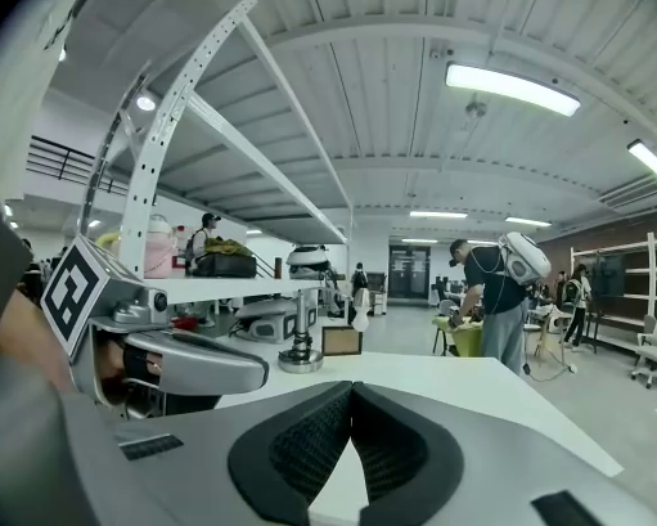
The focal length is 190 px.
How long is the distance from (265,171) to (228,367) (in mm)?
708

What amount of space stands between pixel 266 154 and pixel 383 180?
2.647 m

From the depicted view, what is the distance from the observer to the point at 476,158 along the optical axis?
2206 millimetres

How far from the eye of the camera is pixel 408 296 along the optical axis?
4.329m

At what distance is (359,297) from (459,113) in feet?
7.938

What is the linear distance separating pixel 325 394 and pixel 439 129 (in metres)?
2.814

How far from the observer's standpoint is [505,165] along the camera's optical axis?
2.090 meters

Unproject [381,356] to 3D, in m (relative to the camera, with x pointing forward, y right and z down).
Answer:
(0.647, 0.190, 0.348)

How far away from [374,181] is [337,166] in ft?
3.142

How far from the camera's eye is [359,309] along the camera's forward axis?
55.1 cm

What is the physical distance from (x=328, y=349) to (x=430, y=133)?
8.787 feet

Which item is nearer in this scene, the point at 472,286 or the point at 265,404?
the point at 265,404

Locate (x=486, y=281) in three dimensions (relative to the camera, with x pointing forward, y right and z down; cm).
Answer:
(112.0, 113.4, 10.9)

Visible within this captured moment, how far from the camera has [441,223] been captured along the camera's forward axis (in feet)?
13.896

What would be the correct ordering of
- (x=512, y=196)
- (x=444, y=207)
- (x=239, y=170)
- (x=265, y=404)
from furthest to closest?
(x=444, y=207)
(x=512, y=196)
(x=239, y=170)
(x=265, y=404)

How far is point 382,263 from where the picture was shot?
4479 mm

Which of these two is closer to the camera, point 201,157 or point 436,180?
point 201,157

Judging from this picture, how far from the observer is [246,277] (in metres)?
1.034

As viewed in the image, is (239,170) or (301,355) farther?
(239,170)

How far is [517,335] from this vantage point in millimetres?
984

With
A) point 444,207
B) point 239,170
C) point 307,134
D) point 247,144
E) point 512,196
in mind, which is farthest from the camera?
point 444,207

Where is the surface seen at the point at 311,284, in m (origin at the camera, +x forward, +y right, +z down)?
(1.071, -0.094, 0.120)

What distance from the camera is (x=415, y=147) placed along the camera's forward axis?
7.645 feet
